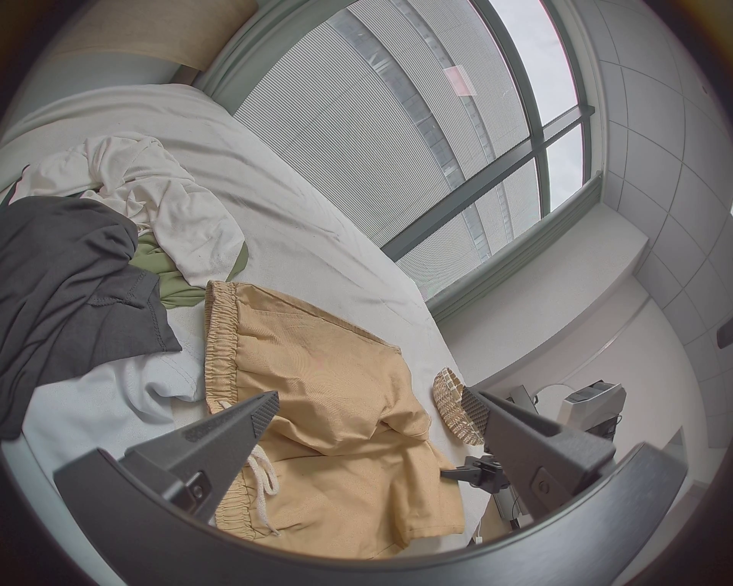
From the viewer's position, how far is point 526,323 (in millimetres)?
1556

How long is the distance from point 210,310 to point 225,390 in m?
0.089

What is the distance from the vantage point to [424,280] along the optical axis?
175.4 centimetres

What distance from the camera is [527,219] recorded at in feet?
4.960

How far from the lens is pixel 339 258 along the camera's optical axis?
613 mm

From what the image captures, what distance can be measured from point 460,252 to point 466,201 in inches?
19.24

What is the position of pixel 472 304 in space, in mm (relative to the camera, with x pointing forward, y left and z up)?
(1969, -1144, -120)

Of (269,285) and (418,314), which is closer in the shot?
(269,285)

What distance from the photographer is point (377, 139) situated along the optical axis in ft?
3.144

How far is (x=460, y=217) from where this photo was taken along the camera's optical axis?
1.362 meters

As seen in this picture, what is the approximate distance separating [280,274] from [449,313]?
1.905m

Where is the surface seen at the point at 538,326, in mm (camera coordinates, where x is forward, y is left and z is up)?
(1474, -1624, -310)

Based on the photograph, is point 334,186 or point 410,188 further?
point 410,188

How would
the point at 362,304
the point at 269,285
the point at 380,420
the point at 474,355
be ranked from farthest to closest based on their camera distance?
the point at 474,355 > the point at 362,304 > the point at 269,285 > the point at 380,420

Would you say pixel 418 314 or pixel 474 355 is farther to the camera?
pixel 474 355

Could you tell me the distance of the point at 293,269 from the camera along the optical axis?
387 millimetres

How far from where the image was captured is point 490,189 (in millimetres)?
1205

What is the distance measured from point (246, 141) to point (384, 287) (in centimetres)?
80.7

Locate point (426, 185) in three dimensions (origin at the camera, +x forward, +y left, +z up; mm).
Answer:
(1236, -423, 749)

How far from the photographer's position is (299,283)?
0.378 metres

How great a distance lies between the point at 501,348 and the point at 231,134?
7.801ft

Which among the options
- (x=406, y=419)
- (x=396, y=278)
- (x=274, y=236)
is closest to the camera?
(x=406, y=419)

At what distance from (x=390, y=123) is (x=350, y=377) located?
1261 mm
